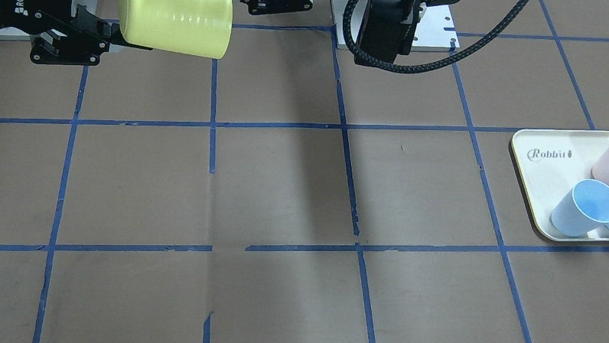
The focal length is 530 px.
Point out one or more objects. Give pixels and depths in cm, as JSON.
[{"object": "cream rabbit tray", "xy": [549, 163], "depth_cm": 95.4}]
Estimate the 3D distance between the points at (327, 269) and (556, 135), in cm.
51.7
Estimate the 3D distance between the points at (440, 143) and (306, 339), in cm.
44.0
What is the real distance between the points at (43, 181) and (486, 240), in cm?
74.3
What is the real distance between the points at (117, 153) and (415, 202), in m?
0.52
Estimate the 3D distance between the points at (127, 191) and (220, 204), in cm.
16.0
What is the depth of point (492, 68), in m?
1.06
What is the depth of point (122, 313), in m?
0.80
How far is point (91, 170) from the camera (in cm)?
91.1
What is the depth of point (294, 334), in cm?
79.1
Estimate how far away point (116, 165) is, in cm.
91.7
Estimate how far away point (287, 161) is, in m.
0.94
